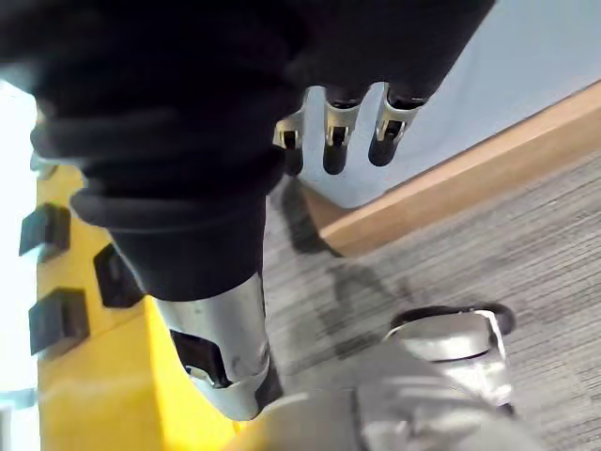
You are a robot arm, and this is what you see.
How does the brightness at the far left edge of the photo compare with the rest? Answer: The far left edge is very bright and washed out compared with the rest.
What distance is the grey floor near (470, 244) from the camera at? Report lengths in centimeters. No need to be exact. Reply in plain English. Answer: Looking through the camera, the grey floor near (470, 244) is about 53 cm away.
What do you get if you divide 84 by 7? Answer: Dividing 84 by 7 gives 12.
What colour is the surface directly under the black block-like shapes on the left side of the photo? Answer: The black block-like shapes are on a bright yellow surface.
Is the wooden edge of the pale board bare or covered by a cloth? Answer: The wooden edge is bare, with nothing draped over it.
